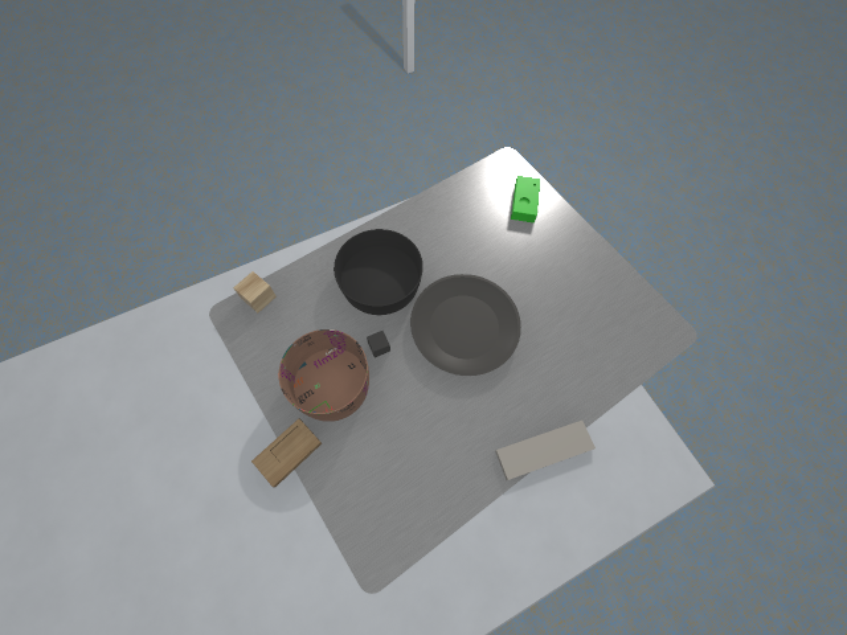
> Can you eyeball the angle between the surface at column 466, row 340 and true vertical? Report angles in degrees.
around 90°
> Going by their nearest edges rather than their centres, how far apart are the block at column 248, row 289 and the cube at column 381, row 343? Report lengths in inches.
around 6 inches
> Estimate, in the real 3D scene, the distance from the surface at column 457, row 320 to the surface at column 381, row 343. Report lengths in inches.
around 4 inches
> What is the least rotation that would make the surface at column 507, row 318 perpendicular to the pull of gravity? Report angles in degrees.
around 29°
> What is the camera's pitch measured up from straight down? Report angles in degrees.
around 24°
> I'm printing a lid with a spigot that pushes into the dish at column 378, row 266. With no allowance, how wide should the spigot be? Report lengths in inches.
around 4 inches
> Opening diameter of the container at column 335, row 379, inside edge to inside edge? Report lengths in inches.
around 4 inches
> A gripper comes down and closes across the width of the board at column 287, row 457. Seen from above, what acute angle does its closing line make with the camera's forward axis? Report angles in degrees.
around 45°
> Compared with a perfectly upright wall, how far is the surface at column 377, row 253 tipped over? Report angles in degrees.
around 89°
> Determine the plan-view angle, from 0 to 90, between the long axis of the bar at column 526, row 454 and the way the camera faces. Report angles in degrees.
around 68°
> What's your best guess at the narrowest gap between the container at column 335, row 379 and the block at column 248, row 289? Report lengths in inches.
around 4 inches
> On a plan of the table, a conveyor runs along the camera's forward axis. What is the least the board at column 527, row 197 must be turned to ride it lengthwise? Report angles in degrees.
around 7°
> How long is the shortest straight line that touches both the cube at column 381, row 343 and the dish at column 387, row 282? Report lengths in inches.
around 1 inch
